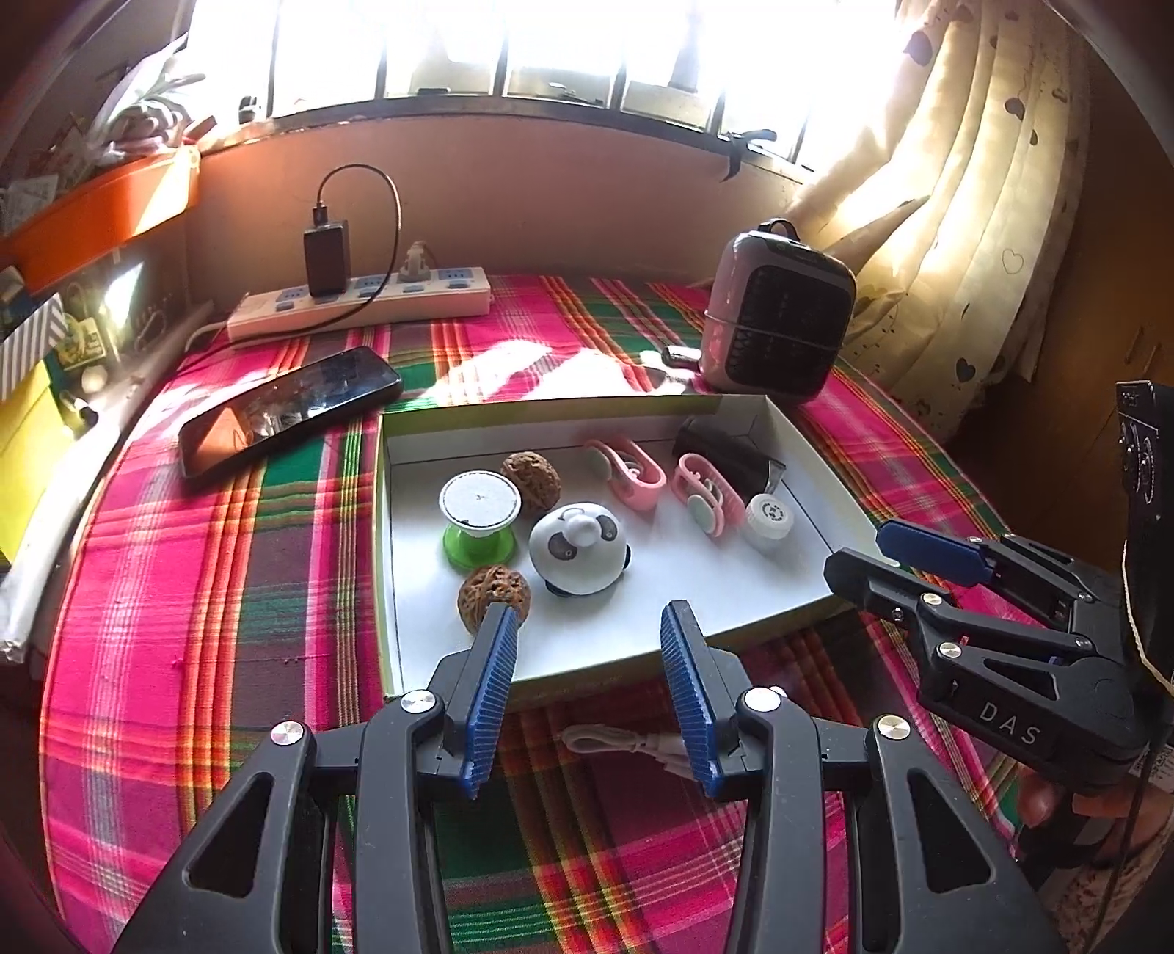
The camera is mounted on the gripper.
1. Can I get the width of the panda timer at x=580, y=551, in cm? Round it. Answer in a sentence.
Measured across, the panda timer at x=580, y=551 comes to 4 cm.
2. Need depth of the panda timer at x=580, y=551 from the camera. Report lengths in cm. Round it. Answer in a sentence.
Measured from the camera, the panda timer at x=580, y=551 is 19 cm away.
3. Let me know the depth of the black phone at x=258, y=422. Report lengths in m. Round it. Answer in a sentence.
Looking through the camera, the black phone at x=258, y=422 is about 0.23 m away.
